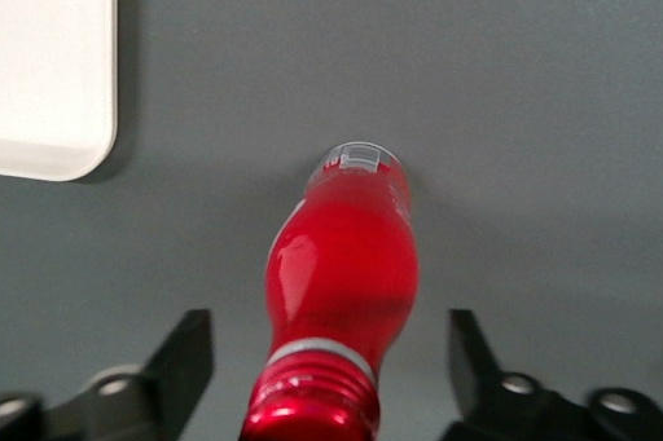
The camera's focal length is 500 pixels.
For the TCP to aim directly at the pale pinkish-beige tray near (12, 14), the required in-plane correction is 17.3 centimeters left and 11.3 centimeters up.
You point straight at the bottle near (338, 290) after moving 0.5 centimeters right and 1.6 centimeters up.
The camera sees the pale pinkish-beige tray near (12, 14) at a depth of 26.1 centimeters.
